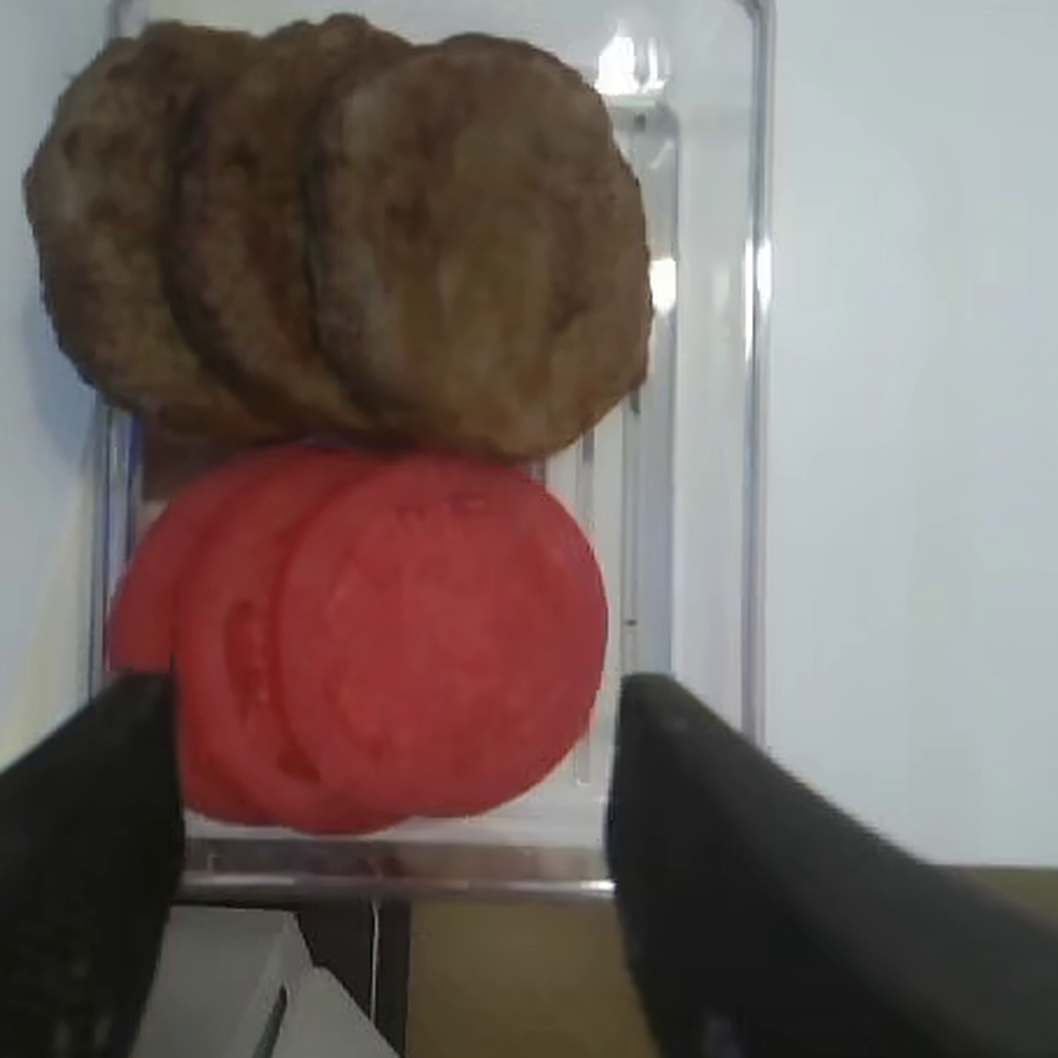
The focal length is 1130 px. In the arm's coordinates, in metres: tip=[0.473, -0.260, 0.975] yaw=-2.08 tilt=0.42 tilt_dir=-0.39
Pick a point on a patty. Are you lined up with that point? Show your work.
Patty: at (478, 231)
Where the gripper would land: (420, 663)
Gap right in the picture ~ 0.011 m
Gap up in the picture ~ 0.087 m
Picture right, in the arm's axes = (cos(yaw), sin(yaw)) = (cos(-2.08), sin(-2.08)) = (-0.487, -0.873)
Picture up, in the arm's axes = (-sin(yaw), cos(yaw)) = (0.873, -0.487)
Move = gap right * picture right + gap up * picture up = 0.011 * (-0.487, -0.873) + 0.087 * (0.873, -0.487) = (0.071, -0.052) m
Target = tip + move = (0.473, -0.260) + (0.071, -0.052) = (0.544, -0.312) m
Distance to move = sqrt(0.071**2 + (-0.052)**2) = 0.088 m
Lined up (within 0.02 m)? 0.088 >= 0.02, so no
